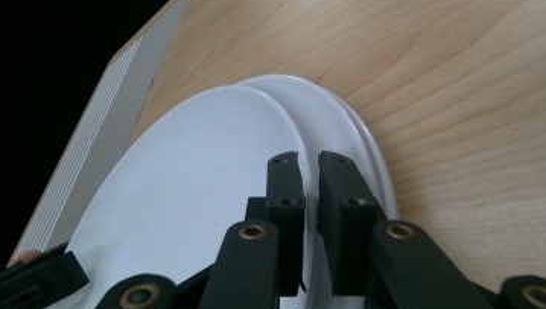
(1) I'd like the distance from the camera to the spot at 342,229.
Solution: 0.074 m.
(2) I'd like the distance from the camera to the spot at 158,82.
Solution: 0.393 m.
(3) I'd like the distance from the camera to the spot at 393,198.
Solution: 0.090 m.
(4) I'd like the distance from the camera to the spot at 75,194.
Solution: 0.430 m.
(5) I'd like the distance from the camera to the spot at 385,148.
Solution: 0.134 m.
(6) I'd like the distance from the camera to the spot at 108,270.
Solution: 0.208 m.
